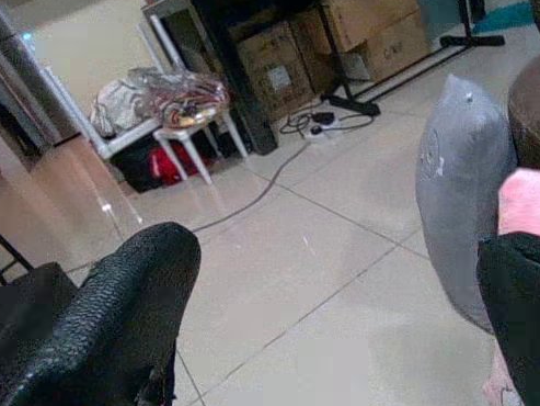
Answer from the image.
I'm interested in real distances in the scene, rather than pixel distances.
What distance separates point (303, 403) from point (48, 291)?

577 millimeters

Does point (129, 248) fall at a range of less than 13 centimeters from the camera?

Yes

